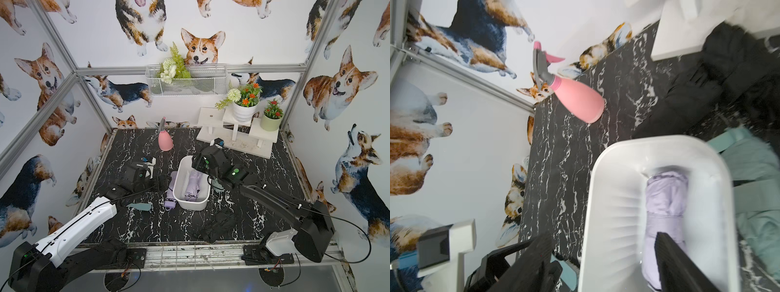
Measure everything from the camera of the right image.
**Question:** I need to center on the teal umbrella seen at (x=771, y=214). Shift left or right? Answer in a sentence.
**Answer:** With respect to the fingers, the teal umbrella seen at (x=771, y=214) is located on the right.

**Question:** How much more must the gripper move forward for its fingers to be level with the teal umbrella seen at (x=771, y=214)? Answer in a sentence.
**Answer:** To be level with the teal umbrella seen at (x=771, y=214), the gripper must still advance 2.6 in.

